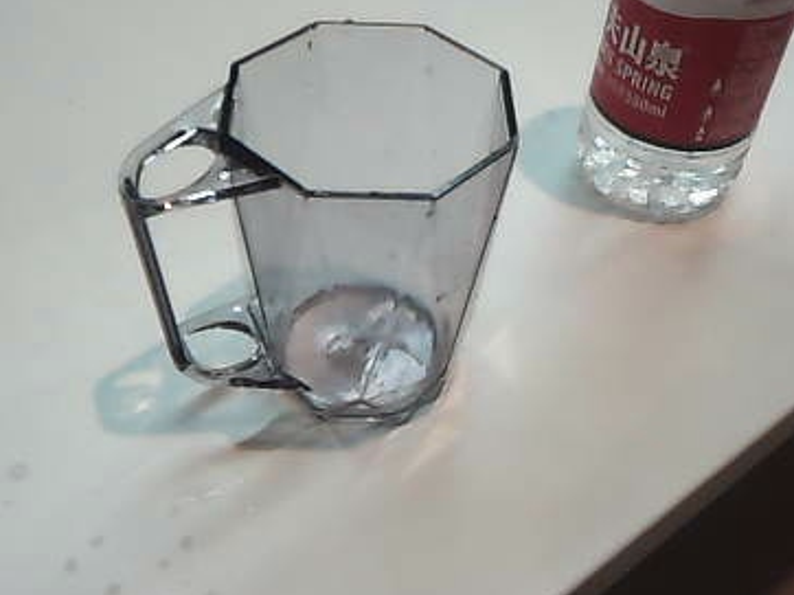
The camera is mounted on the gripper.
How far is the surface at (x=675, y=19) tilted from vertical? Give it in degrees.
0
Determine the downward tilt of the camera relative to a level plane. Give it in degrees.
48
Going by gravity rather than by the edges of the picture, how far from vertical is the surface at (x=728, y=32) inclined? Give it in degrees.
0
